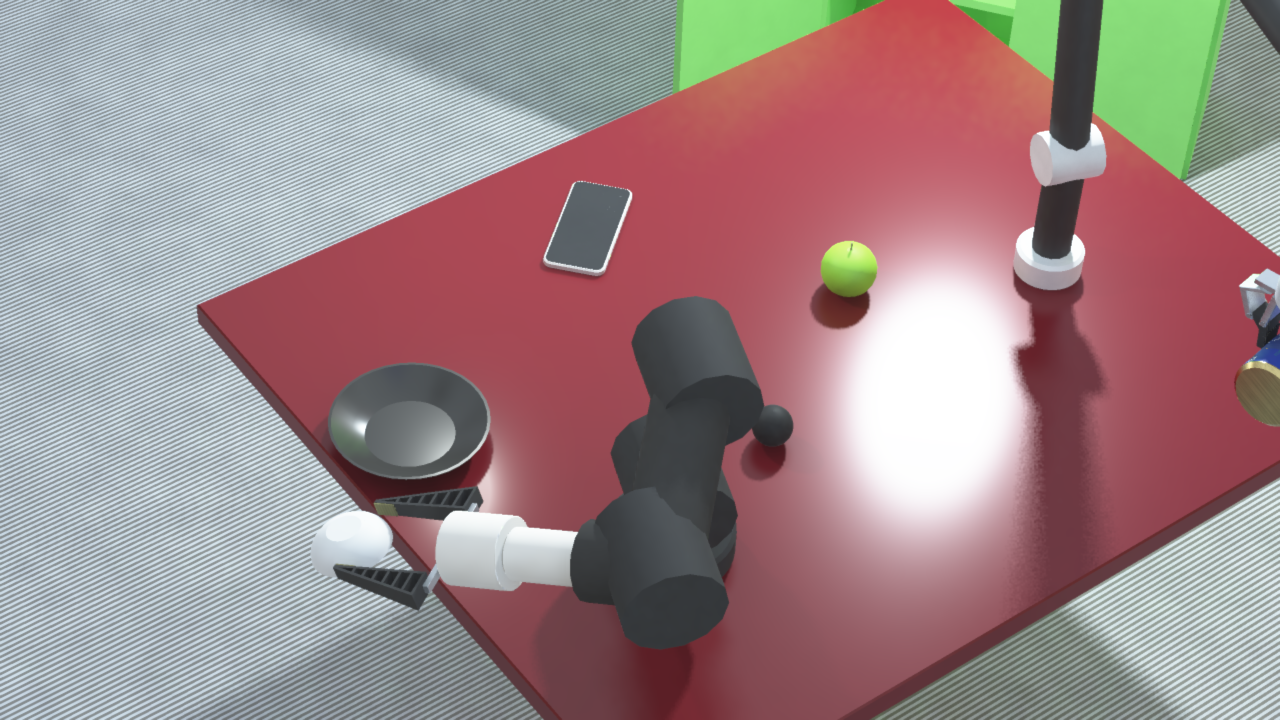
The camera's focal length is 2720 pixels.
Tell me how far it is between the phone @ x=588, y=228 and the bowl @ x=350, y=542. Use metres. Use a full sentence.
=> The Euclidean distance from the phone @ x=588, y=228 to the bowl @ x=350, y=542 measures 0.60 m.
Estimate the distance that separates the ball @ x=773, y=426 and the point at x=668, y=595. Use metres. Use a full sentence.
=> The direct distance between the ball @ x=773, y=426 and the point at x=668, y=595 works out to 0.43 m.
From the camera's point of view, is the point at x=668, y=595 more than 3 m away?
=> no
